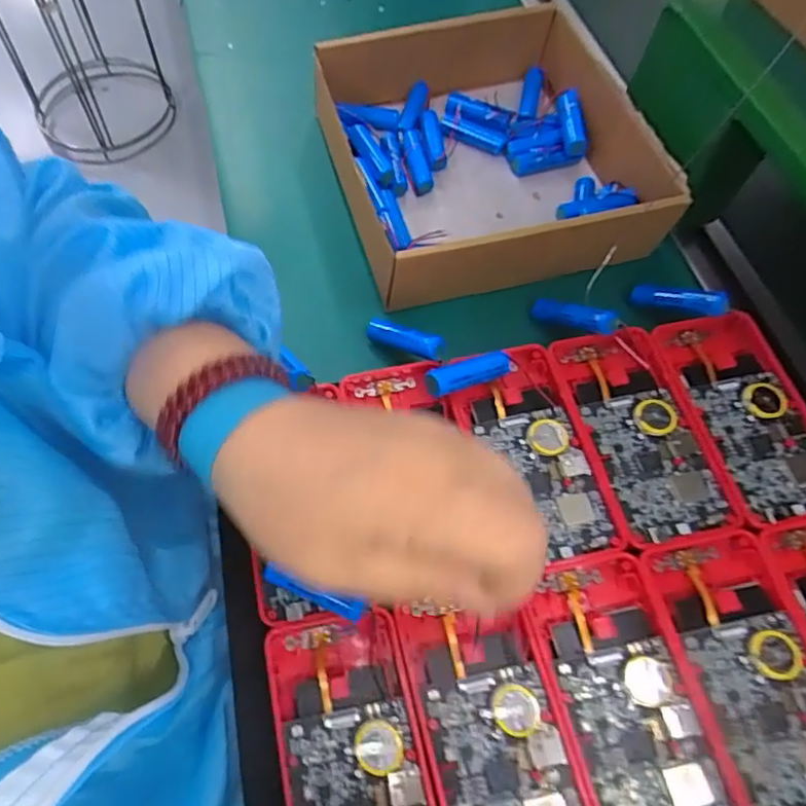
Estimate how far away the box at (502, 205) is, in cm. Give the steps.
Edges: (356, 232), (680, 168)
Actual size: about 23.1 cm
Size in the image = sqrt((680 - 356)^2 + (232 - 168)^2) = 330 px
Focal length: about 580 px
Distance from the camera = focal length * actual size / size in the image = 580 * 23.1 / 330 = 40.6 cm
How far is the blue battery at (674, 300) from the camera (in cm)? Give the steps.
Edges: (629, 296), (730, 306)
Actual size: about 6.2 cm
Size in the image = sqrt((730 - 629)^2 + (306 - 296)^2) = 101 px
Distance from the camera = focal length * actual size / size in the image = 580 * 6.2 / 101 = 35.6 cm
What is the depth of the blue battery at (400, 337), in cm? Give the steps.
Edges: (366, 328), (444, 351)
Actual size: about 4.9 cm
Size in the image = sqrt((444 - 366)^2 + (351 - 328)^2) = 81 px
Distance from the camera = focal length * actual size / size in the image = 580 * 4.9 / 81 = 35.1 cm
